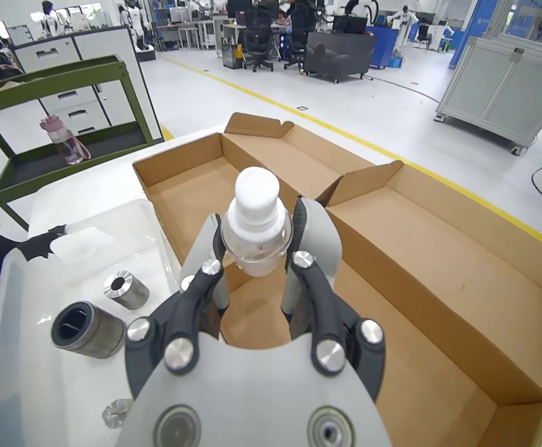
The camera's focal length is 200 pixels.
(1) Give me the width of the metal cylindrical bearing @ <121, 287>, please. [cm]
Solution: 3.7cm.
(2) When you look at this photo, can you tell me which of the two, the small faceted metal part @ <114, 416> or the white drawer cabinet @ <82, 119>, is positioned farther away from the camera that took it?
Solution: The white drawer cabinet.
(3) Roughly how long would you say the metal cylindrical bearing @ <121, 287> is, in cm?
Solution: 6.0cm.
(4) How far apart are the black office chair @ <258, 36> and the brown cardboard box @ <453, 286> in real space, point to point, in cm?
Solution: 445.8cm.
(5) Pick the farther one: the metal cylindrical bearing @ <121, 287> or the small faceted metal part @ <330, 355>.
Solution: The metal cylindrical bearing.
